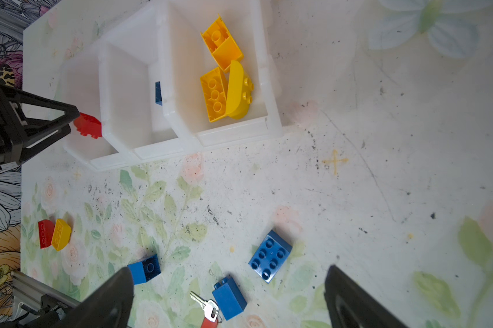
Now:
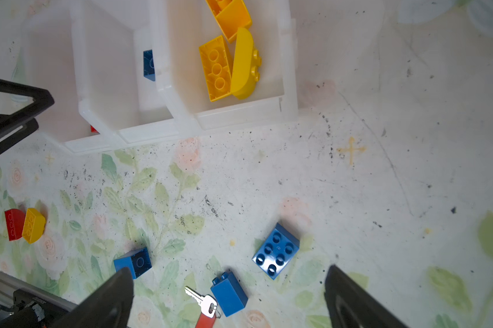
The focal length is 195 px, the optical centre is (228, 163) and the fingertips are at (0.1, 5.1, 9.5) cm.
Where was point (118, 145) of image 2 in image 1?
[134, 161]
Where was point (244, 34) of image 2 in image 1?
[236, 66]
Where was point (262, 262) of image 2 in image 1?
[257, 267]
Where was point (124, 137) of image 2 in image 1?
[138, 154]
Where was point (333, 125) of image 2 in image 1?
[318, 139]
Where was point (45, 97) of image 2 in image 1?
[73, 111]
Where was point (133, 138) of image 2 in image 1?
[146, 155]
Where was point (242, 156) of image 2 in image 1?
[239, 169]
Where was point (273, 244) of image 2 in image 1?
[266, 249]
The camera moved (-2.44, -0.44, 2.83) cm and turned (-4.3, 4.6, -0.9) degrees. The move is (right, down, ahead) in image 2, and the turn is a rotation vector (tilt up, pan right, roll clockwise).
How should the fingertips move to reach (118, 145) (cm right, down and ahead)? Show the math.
Match in image 1: (134, 161)
Lens distortion: small
Corrected for the turn = (134, 161) rotated by (4.3, -4.6, 0.9) degrees = (114, 144)
Disparity in x = 114 - 118 = -4 px, too small to triangulate
Depth ≈ 27.9 cm
Right of the camera ≈ -15.8 cm
Down from the camera ≈ -2.4 cm
From the fingertips = (right, down, depth) - fingertips = (-15.8, -2.4, 27.9) - (0.1, 5.1, 9.5) = (-15.9, -7.5, 18.4) cm
Between the fingers? no
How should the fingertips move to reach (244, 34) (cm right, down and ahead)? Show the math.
Match in image 1: (236, 66)
Lens distortion: small
Corrected for the turn = (236, 66) rotated by (4.3, -4.6, 0.9) degrees = (222, 47)
Disparity in x = 222 - 244 = -22 px
Pixels from centre = 222 - 228 = -6 px
Depth = (focal length * move right - pixels from centre * move ahead) / disparity = (195 * (-2.44) - (-6) * 2.83) / (-22) = (-475.8 - (-16.98)) / (-22) = -458.82 / (-22) = 20.9 cm
Right of the camera ≈ 1.6 cm
Down from the camera ≈ -12.9 cm
From the fingertips = (right, down, depth) - fingertips = (1.6, -12.9, 20.9) - (0.1, 5.1, 9.5) = (1.5, -18.0, 11.4) cm
Between the fingers? no
